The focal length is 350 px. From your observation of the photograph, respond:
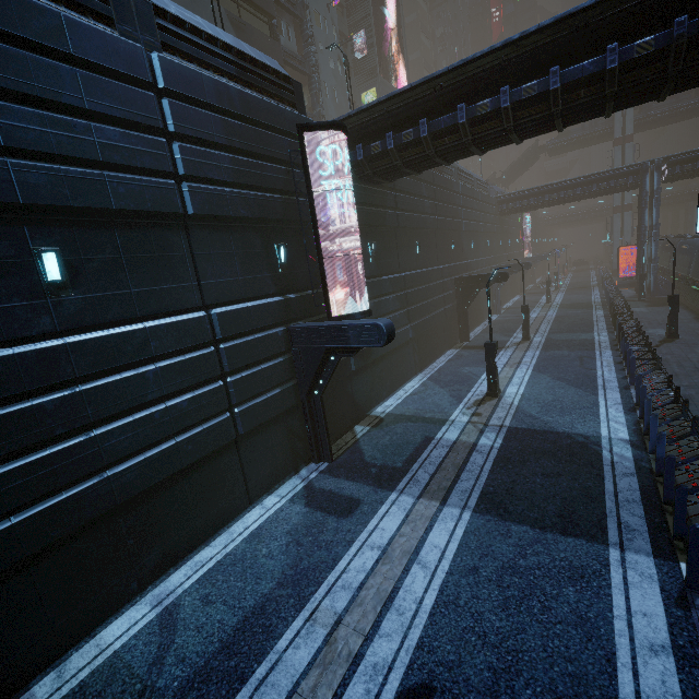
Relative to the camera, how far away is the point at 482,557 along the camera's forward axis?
7.53m

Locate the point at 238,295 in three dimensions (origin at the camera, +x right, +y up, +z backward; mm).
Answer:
(-3216, 1569, -10141)

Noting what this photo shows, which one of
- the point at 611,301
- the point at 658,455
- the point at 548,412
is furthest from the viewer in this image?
the point at 611,301

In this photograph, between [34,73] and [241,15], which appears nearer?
[34,73]

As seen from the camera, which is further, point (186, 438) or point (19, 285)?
point (186, 438)

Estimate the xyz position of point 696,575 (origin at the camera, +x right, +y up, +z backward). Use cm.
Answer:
(608, -396, -613)

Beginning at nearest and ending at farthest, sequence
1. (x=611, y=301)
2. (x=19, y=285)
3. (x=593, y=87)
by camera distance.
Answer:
(x=19, y=285) < (x=593, y=87) < (x=611, y=301)

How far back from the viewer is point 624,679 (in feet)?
16.8

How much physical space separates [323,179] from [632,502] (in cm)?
1363

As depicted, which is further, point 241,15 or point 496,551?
point 241,15

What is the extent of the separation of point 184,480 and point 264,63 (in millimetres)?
12812

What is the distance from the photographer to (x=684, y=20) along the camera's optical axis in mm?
8500

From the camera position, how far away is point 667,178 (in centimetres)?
3075

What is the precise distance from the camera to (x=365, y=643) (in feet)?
20.2

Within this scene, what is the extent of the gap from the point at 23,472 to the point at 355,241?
1191 cm

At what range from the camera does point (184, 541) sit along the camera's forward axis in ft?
28.7

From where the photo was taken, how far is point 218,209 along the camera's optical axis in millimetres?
9359

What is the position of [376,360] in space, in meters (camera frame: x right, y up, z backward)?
(1.28, -0.55, -16.70)

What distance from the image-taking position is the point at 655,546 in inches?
282

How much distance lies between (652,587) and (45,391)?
11.8 metres

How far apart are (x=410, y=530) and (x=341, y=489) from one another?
2702mm

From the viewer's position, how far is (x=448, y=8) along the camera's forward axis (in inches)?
2854

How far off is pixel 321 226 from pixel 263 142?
11.4 ft
